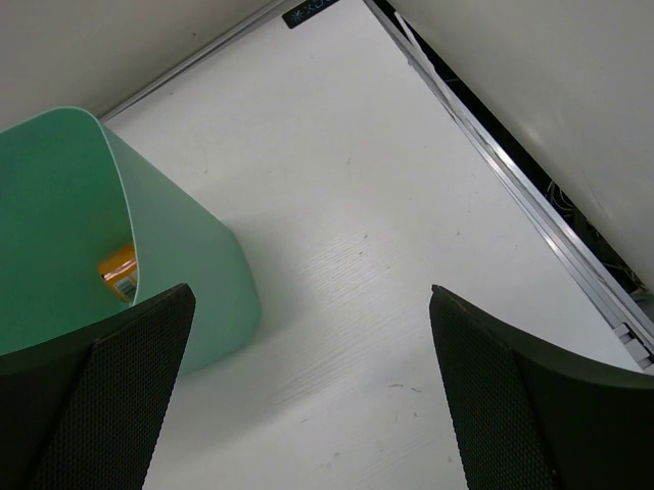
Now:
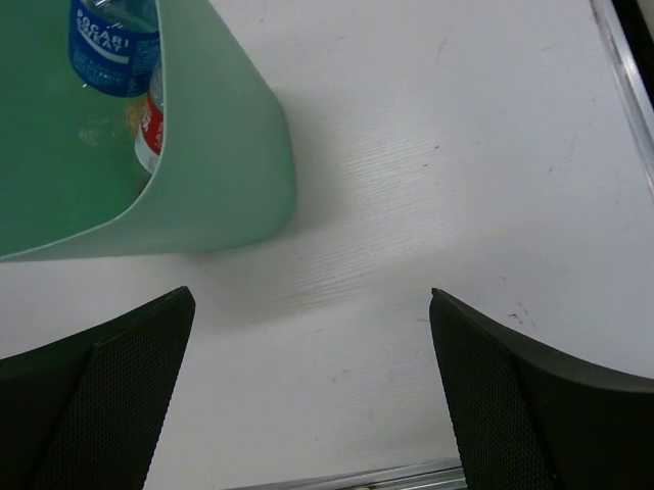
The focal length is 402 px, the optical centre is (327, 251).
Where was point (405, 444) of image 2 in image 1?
out of view
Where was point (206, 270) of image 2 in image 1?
[193, 389]
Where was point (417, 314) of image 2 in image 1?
[388, 381]
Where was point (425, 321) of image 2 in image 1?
[397, 385]
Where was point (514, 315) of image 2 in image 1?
hidden
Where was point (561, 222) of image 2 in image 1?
[481, 271]
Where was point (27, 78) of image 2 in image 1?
[19, 257]
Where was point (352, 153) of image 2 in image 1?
[299, 257]
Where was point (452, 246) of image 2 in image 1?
[400, 314]
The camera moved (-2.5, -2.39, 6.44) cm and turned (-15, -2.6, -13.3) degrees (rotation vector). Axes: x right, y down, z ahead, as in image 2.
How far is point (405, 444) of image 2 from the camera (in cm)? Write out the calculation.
In image 1: out of view, so can't triangulate
Depth by eye ≈ 41.5 cm
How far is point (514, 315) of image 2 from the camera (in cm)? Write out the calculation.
In image 1: hidden, so can't triangulate
Depth by eye ≈ 39.3 cm
